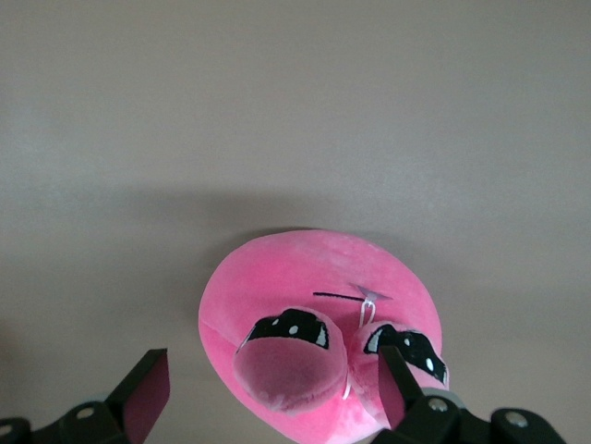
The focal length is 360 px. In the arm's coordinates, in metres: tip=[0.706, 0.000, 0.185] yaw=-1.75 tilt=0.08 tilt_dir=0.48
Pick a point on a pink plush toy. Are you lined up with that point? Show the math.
Pink plush toy: pixel (300, 307)
Where the gripper would land: (281, 326)
Error right in the image ≈ 0.010 m
Error up in the image ≈ 0.004 m
Image right, in the arm's axes = (cos(yaw), sin(yaw)) = (cos(-1.75), sin(-1.75)) = (-0.178, -0.984)
Image up, in the arm's axes = (-sin(yaw), cos(yaw)) = (0.984, -0.178)
Move = error right × image right + error up × image up = 0.010 × (-0.178, -0.984) + 0.004 × (0.984, -0.178) = (0.002, -0.011) m
Target = tip + move = (0.706, 0.000) + (0.002, -0.011) = (0.708, -0.011) m
Length of the move = √(0.002² + (-0.011)²) = 0.011 m
Lined up (within 0.02 m)? 0.011 < 0.02, so yes
